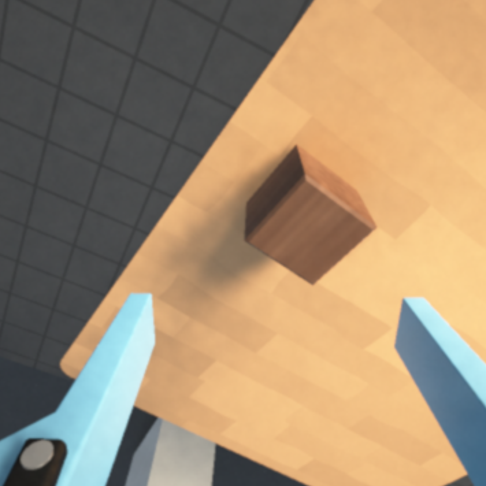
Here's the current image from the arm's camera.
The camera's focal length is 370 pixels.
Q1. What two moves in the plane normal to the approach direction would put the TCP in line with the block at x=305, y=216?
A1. Just 0.4 inches right and 1.0 inches up.

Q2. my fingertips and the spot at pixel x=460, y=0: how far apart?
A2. roughly 4.5 inches

